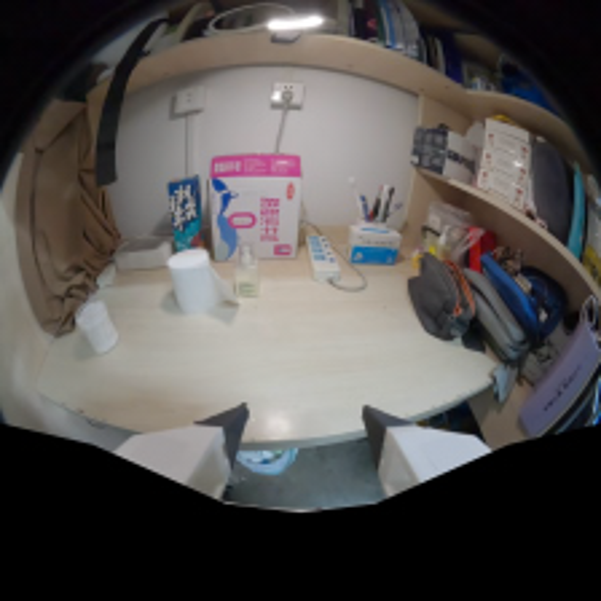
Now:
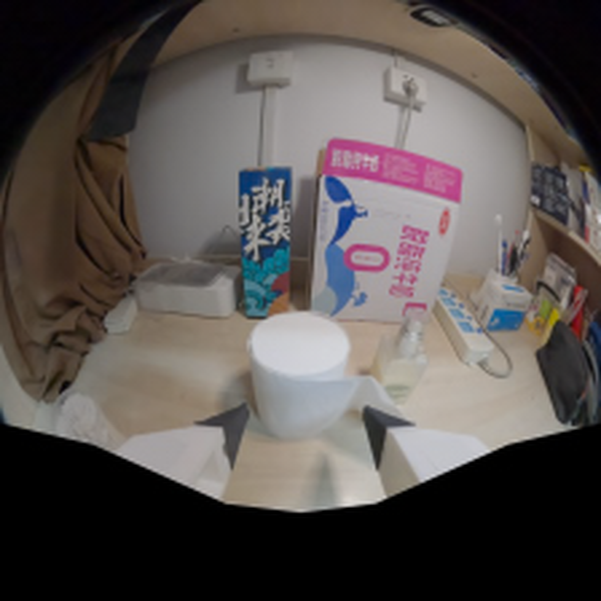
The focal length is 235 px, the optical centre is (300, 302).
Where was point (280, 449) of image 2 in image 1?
[185, 318]
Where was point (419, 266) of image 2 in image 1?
[278, 221]
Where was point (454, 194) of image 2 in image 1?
[295, 172]
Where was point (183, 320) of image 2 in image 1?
[144, 272]
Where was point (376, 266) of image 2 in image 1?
[248, 225]
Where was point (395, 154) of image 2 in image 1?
[250, 157]
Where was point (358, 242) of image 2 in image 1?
[235, 212]
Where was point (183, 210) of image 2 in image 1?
[141, 204]
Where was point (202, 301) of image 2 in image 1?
[154, 258]
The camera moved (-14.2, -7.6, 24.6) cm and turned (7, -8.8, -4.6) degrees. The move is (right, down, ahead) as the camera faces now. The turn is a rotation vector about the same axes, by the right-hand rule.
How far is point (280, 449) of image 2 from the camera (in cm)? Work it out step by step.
Match in image 1: (185, 318)
Lens distortion: too large to triangulate
Estimated depth ≈ 19.7 cm
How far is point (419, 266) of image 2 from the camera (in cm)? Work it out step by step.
Match in image 1: (278, 221)
Lens distortion: too large to triangulate
Estimated depth ≈ 32.9 cm
